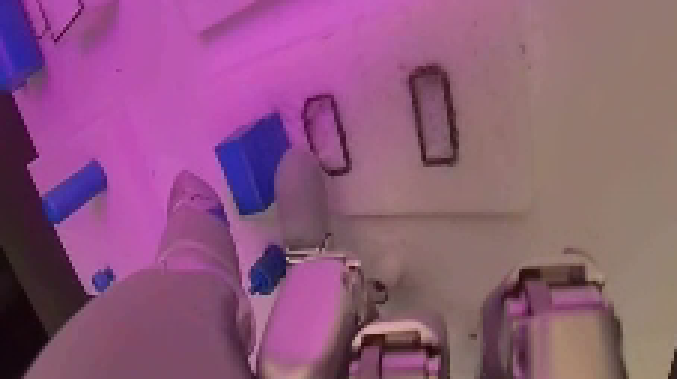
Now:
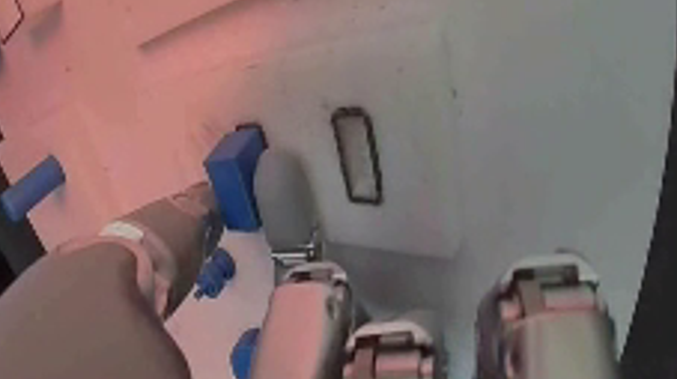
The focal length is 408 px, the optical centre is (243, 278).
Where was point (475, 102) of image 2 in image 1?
[541, 57]
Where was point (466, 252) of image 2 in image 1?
[535, 214]
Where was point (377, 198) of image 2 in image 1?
[452, 157]
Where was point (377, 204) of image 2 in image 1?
[452, 164]
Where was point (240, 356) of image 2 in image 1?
hidden
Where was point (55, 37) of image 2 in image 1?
[107, 38]
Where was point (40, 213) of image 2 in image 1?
[76, 222]
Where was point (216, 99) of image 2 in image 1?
[286, 76]
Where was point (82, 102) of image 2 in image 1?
[132, 103]
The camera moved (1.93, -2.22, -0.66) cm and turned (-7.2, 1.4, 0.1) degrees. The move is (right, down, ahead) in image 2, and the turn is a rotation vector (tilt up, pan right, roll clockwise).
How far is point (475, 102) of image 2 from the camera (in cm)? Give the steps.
In image 1: (541, 57)
Lens distortion: too large to triangulate
Depth by eye: about 8.4 cm
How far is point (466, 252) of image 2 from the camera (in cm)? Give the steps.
In image 1: (535, 214)
Lens distortion: too large to triangulate
Depth by eye: about 10.6 cm
